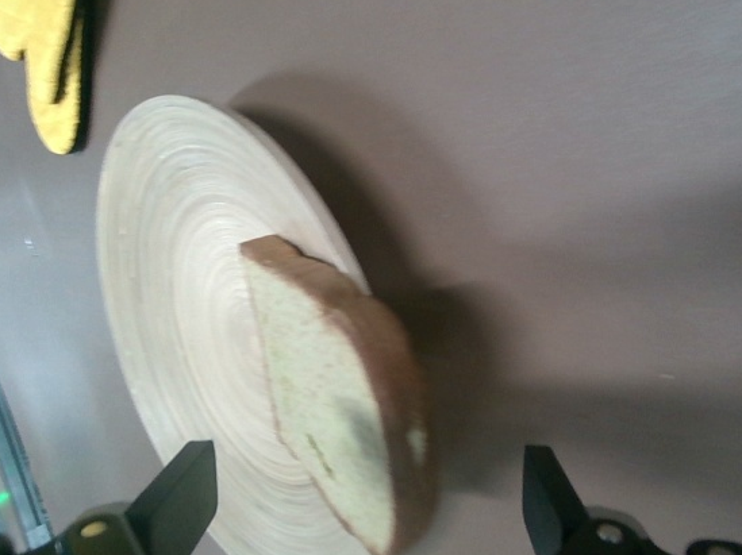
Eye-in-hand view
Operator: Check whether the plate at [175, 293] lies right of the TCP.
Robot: no
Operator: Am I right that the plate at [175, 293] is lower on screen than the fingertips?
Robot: no
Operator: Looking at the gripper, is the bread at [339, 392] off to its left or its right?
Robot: left
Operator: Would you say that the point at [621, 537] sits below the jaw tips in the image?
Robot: yes
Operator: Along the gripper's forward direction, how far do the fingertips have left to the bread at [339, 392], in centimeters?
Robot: 2.5
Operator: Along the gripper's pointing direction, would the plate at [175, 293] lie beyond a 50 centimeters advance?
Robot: no
